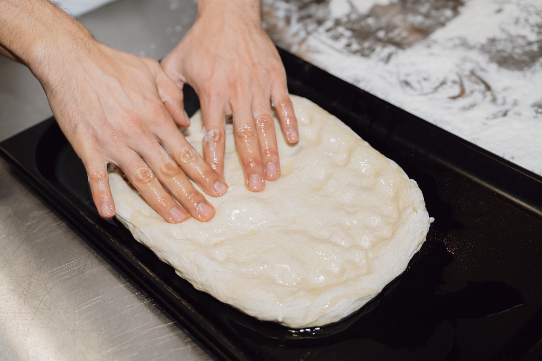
how far away is the bread dough at x=294, y=227 from the camera in this shot
Report lengths in cm. No need to be exact. 45 cm.
Please estimate how far pixel x=79, y=124 lies from the bread dough at x=294, y=227. Report lengths in cm. No need to be exact. 22 cm.
What's the as-the-crow-flies distance from pixel x=532, y=289 to pixel x=412, y=132? Report lengths in cm. No need to be exact. 20 cm.
